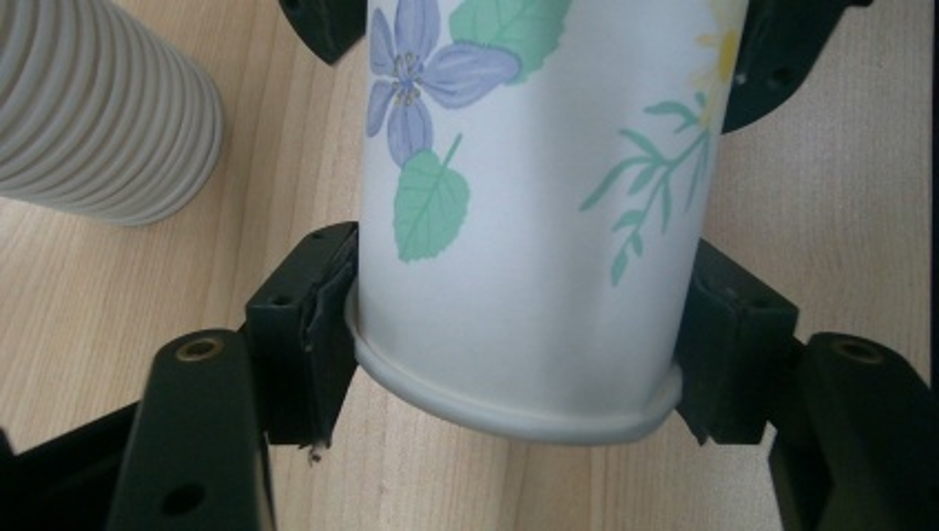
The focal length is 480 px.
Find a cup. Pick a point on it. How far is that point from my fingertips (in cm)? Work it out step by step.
Where the fingertips would meet: at (510, 297), depth ≈ 11.4 cm
Cup: at (532, 222), depth ≈ 5.8 cm
Ahead = object depth - fingertip depth = 5.8 - 11.4 = -5.6 cm
Right of the fingertips ≈ -0.2 cm
Down from the fingertips ≈ -1.3 cm
Distance = √(ahead² + right² + down²) = √((-5.6)² + (-0.2)² + (-1.3)²) = 5.8 cm
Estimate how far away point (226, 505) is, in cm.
4.5
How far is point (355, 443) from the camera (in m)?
0.159
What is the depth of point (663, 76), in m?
0.055
